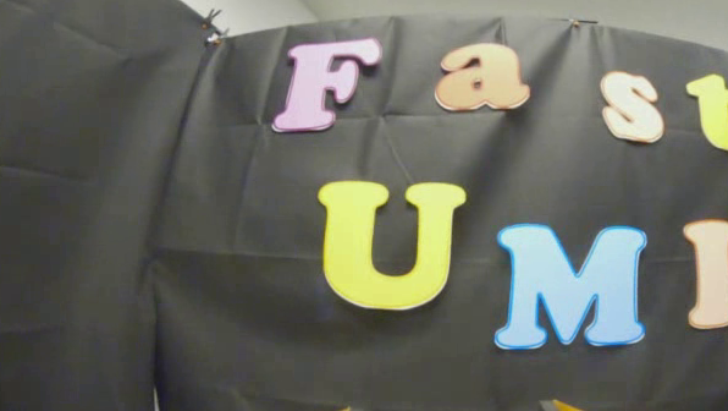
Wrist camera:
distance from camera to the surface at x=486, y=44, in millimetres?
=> 993
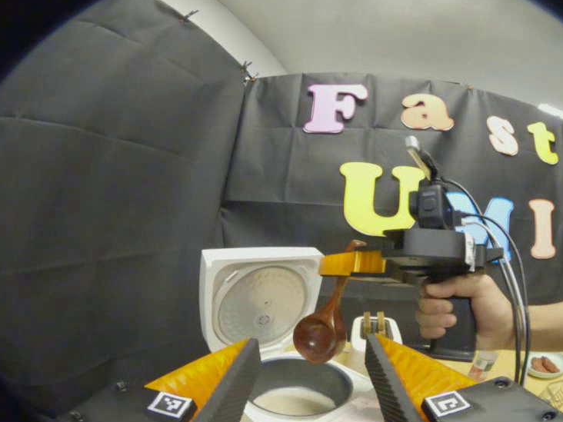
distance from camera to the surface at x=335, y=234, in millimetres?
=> 967
